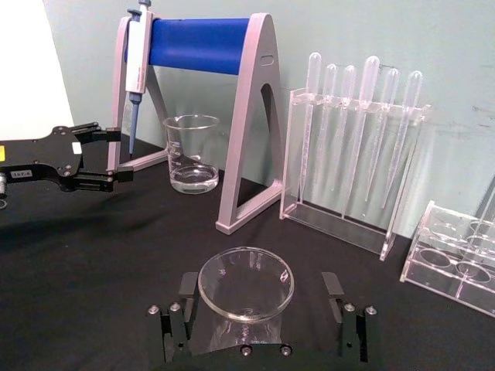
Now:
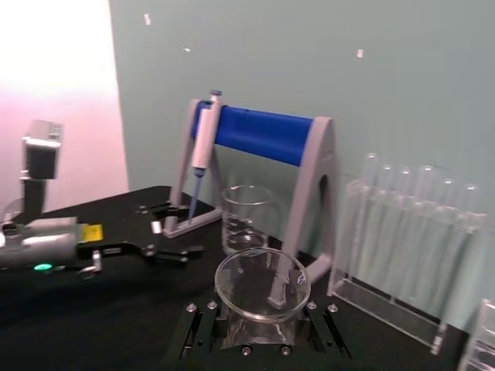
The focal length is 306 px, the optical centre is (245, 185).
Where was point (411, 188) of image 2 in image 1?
[356, 87]
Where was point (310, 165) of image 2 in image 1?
[249, 71]
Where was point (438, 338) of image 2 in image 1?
[386, 245]
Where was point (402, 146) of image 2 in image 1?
[349, 48]
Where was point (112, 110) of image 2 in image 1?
[43, 51]
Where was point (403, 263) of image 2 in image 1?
[353, 177]
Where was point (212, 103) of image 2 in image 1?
[141, 13]
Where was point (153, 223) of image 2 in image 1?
[74, 144]
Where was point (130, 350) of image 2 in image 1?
[59, 282]
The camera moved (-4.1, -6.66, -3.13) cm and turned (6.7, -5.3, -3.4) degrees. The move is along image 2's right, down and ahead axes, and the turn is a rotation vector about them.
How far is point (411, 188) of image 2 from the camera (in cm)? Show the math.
Same point in image 1: (356, 87)
Lens distortion: small
Corrected for the turn = (356, 87) rotated by (-6.7, 5.3, 3.4) degrees = (390, 130)
Parallax in y = 130 - 188 = -58 px
Pixels from centre = 130 - 185 = -55 px
Depth = (focal length · move down - pixels from centre · move ahead) / parallax = (306 · (-6.66) - (-55) · (-3.13)) / (-58) = (-2037.96 - 172.15) / (-58) = -2210.11 / (-58) = 38.1 cm
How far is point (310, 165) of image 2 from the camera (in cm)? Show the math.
Same point in image 1: (249, 71)
Lens distortion: small
Corrected for the turn = (249, 71) rotated by (-6.7, 5.3, 3.4) degrees = (282, 111)
Parallax in y = 111 - 165 = -54 px
Pixels from centre = 111 - 185 = -74 px
Depth = (focal length · move down - pixels from centre · move ahead) / parallax = (306 · (-6.66) - (-74) · (-3.13)) / (-54) = (-2037.96 - 231.62) / (-54) = -2269.58 / (-54) = 42.0 cm
